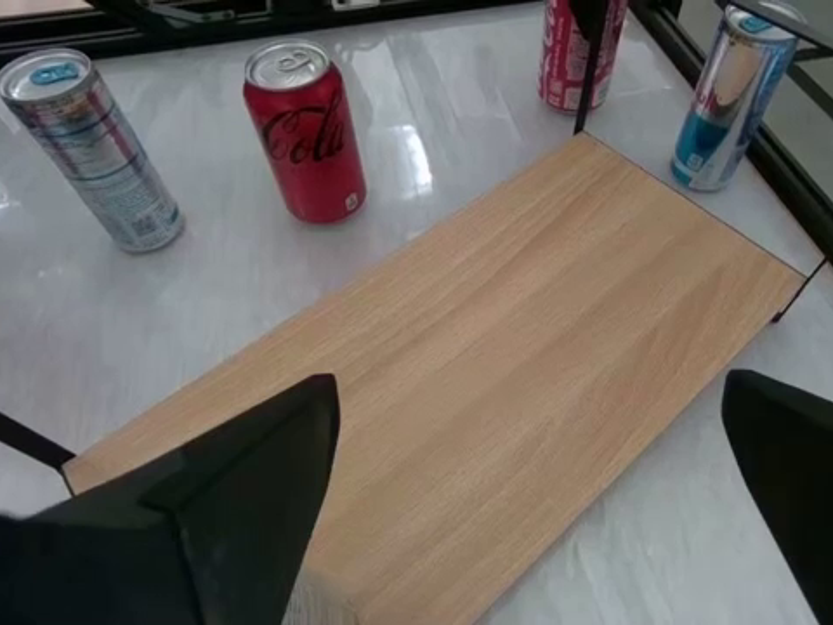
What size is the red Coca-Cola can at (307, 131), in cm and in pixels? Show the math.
Real span ~ 12.8 cm
Edge pixels: (278, 43), (336, 219)
Apparent span = sqrt((336 - 278)**2 + (219 - 43)**2) = 185 px
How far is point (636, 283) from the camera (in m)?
0.36
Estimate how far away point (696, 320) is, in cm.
34.6
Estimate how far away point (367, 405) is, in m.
0.31
